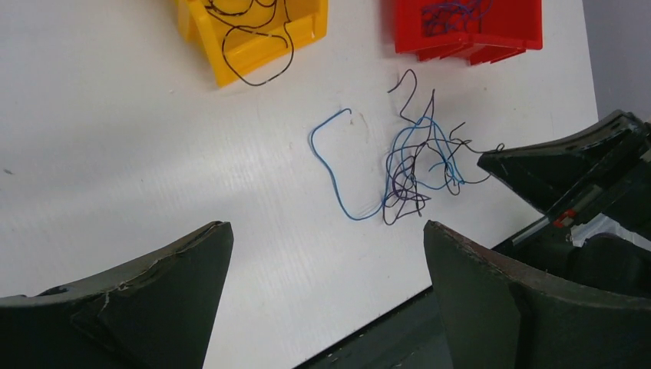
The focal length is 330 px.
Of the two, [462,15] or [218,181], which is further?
[462,15]

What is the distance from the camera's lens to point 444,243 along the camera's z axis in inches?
4.86

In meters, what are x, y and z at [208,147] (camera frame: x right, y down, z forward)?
(-0.113, -0.038, 0.309)

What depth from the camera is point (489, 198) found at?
47.7 cm

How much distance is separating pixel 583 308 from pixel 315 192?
0.308m

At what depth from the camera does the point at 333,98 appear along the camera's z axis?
362 millimetres

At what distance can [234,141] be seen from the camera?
1.045 feet

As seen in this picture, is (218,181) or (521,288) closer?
(521,288)

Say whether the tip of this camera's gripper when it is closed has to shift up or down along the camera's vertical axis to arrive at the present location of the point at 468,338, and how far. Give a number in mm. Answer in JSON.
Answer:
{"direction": "down", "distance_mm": 28}

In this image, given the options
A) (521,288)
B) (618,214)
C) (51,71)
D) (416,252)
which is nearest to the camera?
(521,288)

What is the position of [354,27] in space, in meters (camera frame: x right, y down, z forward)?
(0.027, -0.179, 0.369)

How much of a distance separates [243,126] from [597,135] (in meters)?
0.316

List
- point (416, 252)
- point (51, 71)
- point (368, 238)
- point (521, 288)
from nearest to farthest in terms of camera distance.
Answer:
point (521, 288) → point (51, 71) → point (368, 238) → point (416, 252)

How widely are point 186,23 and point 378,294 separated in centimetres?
33.8

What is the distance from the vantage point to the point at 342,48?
364 mm

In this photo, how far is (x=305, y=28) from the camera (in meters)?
0.303

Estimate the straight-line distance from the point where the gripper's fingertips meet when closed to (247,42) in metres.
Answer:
0.201

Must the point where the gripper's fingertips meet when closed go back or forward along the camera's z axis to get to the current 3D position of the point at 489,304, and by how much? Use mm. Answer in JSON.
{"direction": "back", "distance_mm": 61}

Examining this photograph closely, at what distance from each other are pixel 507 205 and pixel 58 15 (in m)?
0.558

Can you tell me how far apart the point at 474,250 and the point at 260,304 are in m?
0.278

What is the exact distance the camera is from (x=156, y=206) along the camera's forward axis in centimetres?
29.2

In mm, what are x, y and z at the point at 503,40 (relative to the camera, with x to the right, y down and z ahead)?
(191, -163, 363)

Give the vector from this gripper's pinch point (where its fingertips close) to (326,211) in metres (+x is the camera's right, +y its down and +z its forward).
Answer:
(-0.002, 0.007, 0.215)

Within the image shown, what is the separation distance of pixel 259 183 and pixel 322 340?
18.9 cm

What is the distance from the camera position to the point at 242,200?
1.063 feet

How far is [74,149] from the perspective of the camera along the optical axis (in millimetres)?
264
